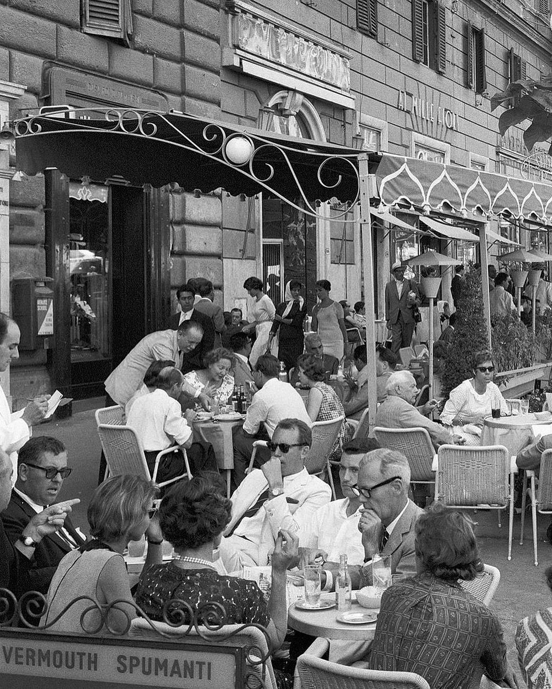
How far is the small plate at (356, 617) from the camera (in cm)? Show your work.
Opposite edges: (336, 619), (377, 617)
True size ≈ 15.3 cm
Size in pixels = sqrt((377 - 336)^2 + (619 - 617)^2) = 41 px
Focal length ≈ 990 px
Depth = focal length * true size / size in pixels = 990 * 15.3 / 41 = 369.4 cm
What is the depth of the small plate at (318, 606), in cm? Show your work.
Opposite edges: (294, 606), (335, 603)
True size ≈ 16.2 cm
Size in pixels = sqrt((335 - 294)^2 + (606 - 603)^2) = 41 px
Depth = focal length * true size / size in pixels = 990 * 16.2 / 41 = 391.2 cm
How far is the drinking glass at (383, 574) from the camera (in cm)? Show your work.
Opposite edges: (380, 555), (382, 590)
True size ≈ 14.0 cm
Size in pixels = sqrt((382 - 380)^2 + (590 - 555)^2) = 35 px
Depth = focal length * true size / size in pixels = 990 * 14.0 / 35 = 396.0 cm
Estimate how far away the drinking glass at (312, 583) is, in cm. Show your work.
Opposite edges: (312, 564), (312, 606)
True size ≈ 16.4 cm
Size in pixels = 606 - 564 = 42 px
Depth = focal length * true size / size in pixels = 990 * 16.4 / 42 = 386.6 cm
